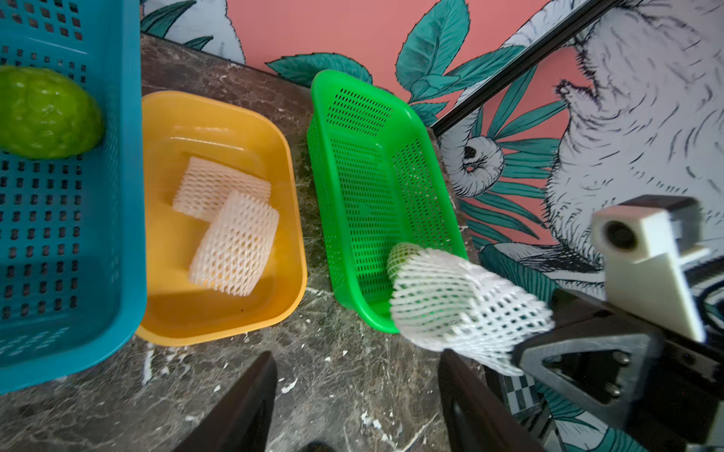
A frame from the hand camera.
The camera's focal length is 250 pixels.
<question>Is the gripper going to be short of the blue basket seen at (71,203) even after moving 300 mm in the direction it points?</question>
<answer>Nope</answer>
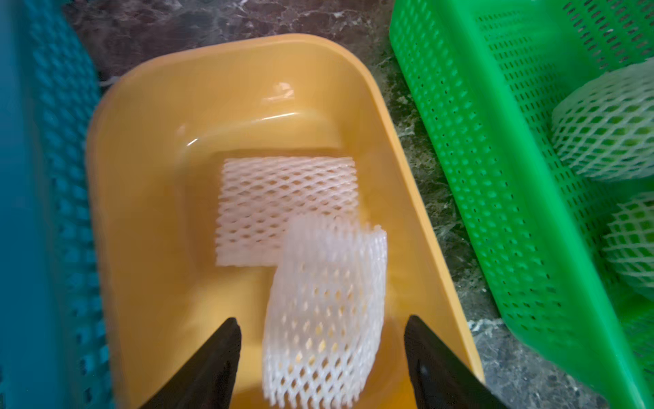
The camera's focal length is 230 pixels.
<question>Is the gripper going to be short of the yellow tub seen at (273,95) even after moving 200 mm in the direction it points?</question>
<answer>Nope</answer>
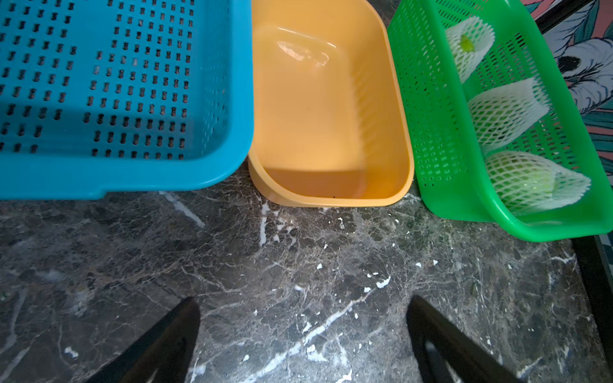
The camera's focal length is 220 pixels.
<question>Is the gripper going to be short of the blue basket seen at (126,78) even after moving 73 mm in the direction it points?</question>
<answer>Yep</answer>
